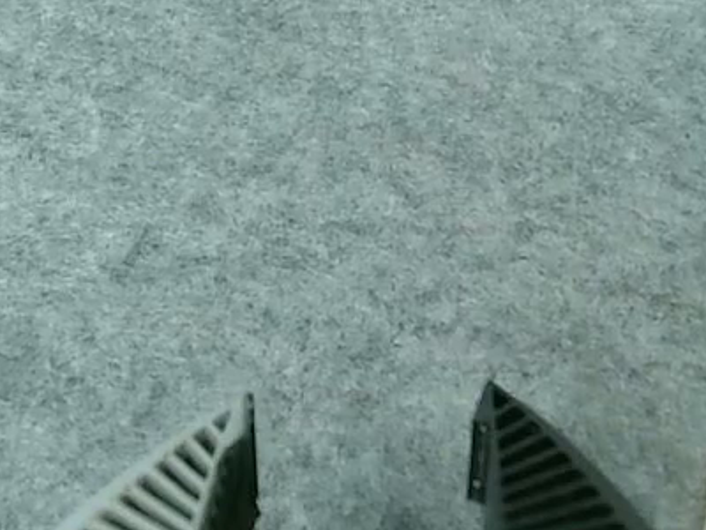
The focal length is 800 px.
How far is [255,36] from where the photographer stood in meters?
0.228

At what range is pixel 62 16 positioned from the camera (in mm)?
221

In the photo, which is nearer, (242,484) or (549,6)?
(242,484)

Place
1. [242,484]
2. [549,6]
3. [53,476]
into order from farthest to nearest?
[549,6]
[53,476]
[242,484]

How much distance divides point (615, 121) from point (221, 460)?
0.169 meters

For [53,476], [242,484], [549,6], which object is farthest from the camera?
[549,6]

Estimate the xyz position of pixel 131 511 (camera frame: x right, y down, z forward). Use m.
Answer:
(-0.027, 0.030, 0.096)

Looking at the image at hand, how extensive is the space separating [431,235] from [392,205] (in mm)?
13

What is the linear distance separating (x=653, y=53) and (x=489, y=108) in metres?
0.058

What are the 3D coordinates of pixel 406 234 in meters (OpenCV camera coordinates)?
(0.014, -0.008, 0.209)

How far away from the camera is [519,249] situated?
212 mm

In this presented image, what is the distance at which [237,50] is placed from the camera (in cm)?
22.5

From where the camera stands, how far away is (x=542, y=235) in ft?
0.706

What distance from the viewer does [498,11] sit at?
0.805 feet

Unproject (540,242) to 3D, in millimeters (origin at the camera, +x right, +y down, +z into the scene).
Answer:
(50, -6, 215)

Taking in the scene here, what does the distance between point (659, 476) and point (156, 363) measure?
123mm

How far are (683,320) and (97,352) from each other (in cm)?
14.8

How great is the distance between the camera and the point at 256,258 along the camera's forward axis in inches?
7.85

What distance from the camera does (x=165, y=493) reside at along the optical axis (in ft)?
0.332

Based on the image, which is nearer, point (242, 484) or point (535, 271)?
point (242, 484)

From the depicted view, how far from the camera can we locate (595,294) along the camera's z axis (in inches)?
8.32

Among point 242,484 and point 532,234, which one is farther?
point 532,234

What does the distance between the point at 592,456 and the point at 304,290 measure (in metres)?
0.080
